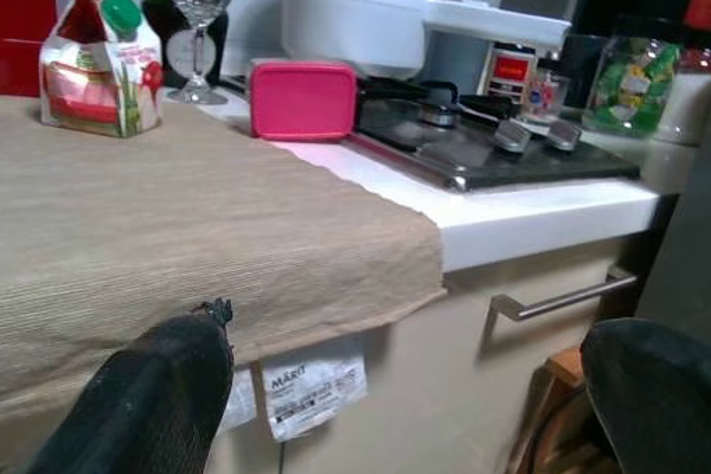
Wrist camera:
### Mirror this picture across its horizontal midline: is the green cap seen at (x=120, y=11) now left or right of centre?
left

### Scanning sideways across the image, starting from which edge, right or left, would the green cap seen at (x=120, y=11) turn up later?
right

